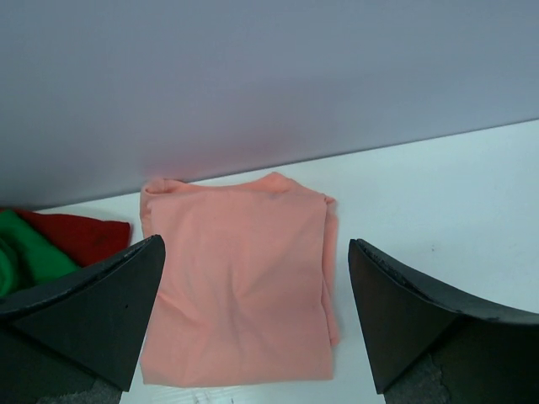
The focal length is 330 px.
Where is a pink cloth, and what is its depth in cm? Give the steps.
Pixel: (242, 315)
Opposite edges: (237, 185), (240, 383)
Apparent size = √((240 − 237)² + (383 − 185)²) = 198 px
Actual size ≈ 22.6 cm
Distance = focal length × actual size ÷ apparent size = 330 × 22.6 ÷ 198 = 37.7 cm
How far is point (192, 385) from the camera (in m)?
0.362
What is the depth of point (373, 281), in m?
0.115
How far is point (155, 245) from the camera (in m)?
0.138
